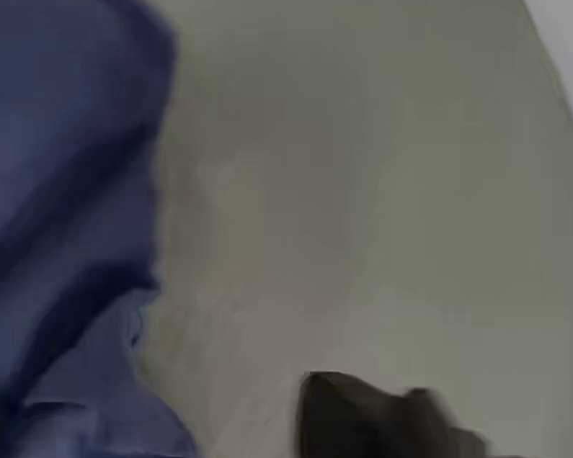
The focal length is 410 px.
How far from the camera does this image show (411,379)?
199 mm

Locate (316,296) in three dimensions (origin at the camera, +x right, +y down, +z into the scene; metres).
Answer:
(0.012, 0.025, 0.157)

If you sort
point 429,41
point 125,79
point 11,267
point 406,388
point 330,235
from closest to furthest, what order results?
point 11,267 → point 125,79 → point 330,235 → point 406,388 → point 429,41

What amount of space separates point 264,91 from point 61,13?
0.076m

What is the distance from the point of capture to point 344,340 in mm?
167

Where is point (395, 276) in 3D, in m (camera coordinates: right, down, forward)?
(0.051, 0.022, 0.189)

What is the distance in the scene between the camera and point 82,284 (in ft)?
0.321

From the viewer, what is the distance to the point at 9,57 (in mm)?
88

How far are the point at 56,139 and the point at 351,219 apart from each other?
0.385ft

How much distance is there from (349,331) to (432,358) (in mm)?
74

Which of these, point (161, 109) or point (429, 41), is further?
point (429, 41)

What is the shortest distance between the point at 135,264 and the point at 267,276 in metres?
0.049

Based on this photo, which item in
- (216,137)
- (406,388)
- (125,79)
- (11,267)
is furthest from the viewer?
(406,388)

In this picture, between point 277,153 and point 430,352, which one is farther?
point 430,352

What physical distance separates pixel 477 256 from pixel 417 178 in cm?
8.0

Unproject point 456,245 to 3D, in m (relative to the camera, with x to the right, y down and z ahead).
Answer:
(0.098, 0.010, 0.228)

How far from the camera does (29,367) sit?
8.7cm

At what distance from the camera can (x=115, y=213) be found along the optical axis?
0.106 m

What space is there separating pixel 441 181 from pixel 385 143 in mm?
52

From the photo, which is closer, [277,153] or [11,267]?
[11,267]

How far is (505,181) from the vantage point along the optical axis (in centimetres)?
28.7

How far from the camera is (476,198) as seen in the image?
0.818 feet

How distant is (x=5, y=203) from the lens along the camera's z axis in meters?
0.089
